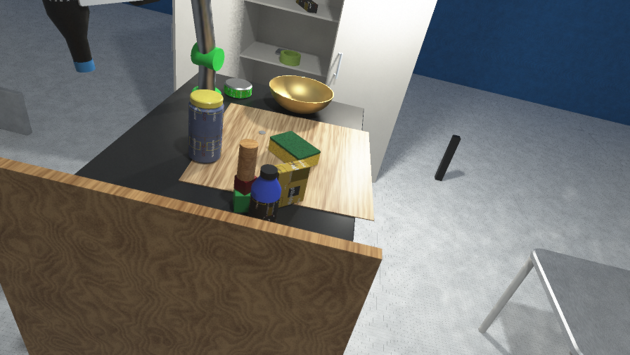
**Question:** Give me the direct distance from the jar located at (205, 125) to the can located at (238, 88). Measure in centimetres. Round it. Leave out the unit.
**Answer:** 38

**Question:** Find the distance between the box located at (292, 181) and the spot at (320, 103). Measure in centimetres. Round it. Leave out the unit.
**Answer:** 41

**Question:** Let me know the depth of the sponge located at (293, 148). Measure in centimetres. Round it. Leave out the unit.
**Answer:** 92

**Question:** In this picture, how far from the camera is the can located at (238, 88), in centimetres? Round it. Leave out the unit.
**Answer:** 116

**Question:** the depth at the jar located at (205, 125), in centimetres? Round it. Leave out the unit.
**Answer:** 81

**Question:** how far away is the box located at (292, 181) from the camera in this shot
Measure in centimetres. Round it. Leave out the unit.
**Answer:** 77

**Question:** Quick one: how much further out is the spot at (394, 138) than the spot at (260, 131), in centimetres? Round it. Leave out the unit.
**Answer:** 186

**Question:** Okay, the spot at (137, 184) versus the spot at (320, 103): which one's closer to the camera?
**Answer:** spot at (137, 184)

